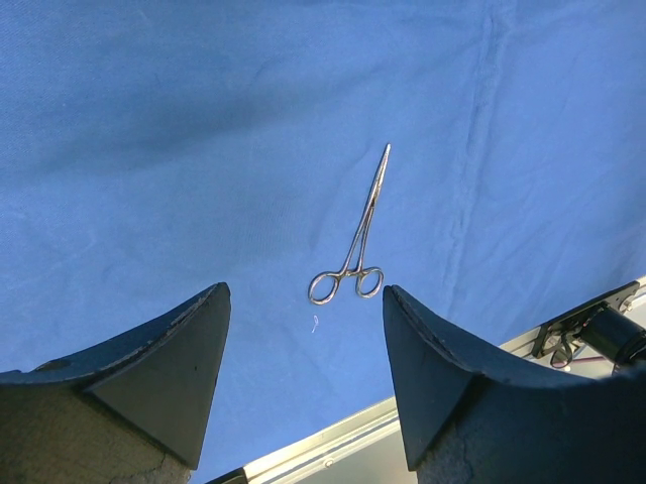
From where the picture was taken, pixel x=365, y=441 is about 455 mm away.
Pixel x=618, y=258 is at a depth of 504 mm.
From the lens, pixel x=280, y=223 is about 249 mm away.
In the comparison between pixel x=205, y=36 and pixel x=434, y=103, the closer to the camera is pixel x=205, y=36.
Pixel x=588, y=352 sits 616 mm from the camera.
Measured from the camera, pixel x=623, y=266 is 524 mm away.
